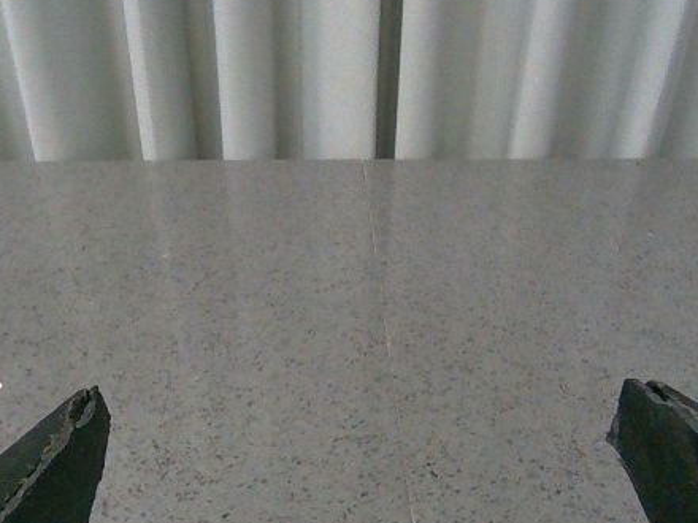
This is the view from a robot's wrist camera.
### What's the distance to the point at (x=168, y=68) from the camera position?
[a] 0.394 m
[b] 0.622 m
[b] 0.622 m

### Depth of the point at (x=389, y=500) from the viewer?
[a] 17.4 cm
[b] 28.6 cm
[b] 28.6 cm

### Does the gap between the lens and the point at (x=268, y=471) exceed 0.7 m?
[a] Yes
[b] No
[b] No

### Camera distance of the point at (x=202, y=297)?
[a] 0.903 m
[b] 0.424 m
[b] 0.424 m

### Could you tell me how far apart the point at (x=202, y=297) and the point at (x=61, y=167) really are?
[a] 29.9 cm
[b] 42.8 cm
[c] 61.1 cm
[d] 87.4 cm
[a] 29.9 cm

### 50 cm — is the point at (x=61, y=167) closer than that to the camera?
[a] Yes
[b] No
[b] No

